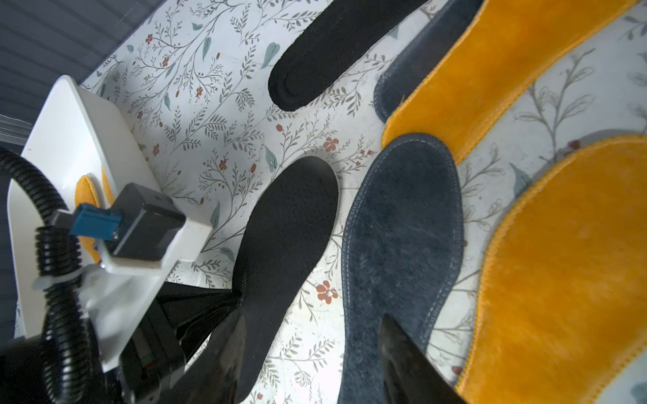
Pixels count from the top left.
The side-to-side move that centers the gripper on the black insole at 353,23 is 36mm to the right.
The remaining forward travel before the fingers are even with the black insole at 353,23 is 194mm.
